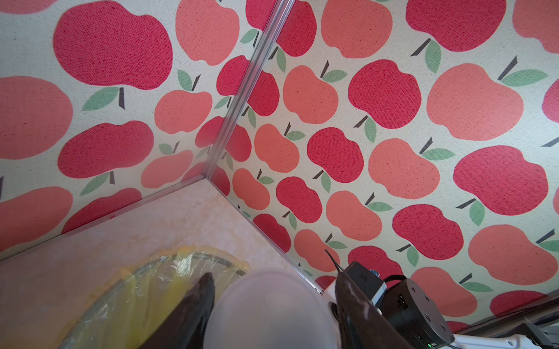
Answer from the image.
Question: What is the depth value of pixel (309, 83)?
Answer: 60 cm.

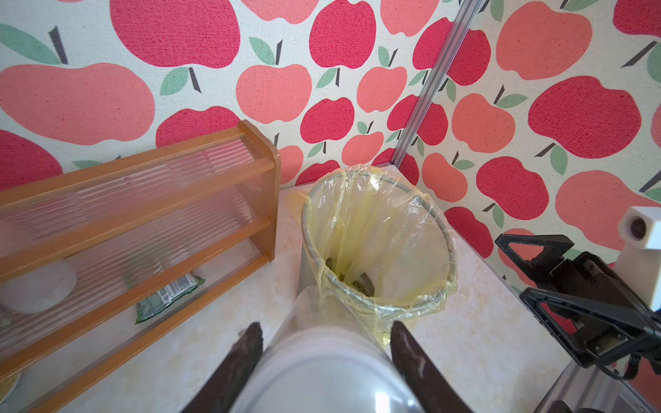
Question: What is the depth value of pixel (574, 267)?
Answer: 27 cm.

